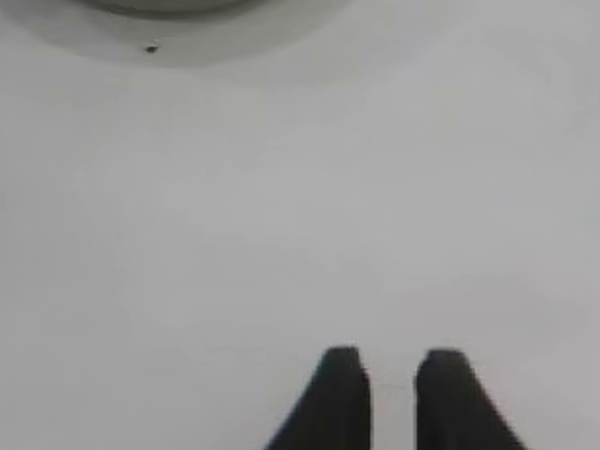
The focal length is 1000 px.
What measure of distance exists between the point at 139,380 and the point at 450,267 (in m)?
0.127

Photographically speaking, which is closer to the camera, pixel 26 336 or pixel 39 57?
pixel 26 336

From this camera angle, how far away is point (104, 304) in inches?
15.48

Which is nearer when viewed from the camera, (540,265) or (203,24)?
(540,265)

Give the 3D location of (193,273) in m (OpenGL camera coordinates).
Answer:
(-0.041, -0.019, -0.401)

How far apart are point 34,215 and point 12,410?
0.086m

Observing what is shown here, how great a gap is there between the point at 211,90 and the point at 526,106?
0.479 ft

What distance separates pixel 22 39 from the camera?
0.483 metres

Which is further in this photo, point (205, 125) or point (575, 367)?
point (205, 125)

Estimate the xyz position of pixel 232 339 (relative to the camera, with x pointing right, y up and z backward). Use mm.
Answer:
(-25, -43, -382)

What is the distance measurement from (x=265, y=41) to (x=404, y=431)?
0.211m

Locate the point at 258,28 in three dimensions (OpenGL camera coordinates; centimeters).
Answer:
(-2.1, 9.6, -48.9)

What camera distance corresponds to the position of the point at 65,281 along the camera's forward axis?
0.400 m

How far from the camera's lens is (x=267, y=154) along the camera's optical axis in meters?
0.438

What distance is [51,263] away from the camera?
40.5 centimetres

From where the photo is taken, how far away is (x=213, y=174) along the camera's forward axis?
1.416ft

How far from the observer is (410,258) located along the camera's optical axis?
0.403m

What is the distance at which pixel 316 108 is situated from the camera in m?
0.455

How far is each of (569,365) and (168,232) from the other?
167 mm

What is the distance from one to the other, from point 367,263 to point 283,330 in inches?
1.74

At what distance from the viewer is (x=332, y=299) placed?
0.393 meters
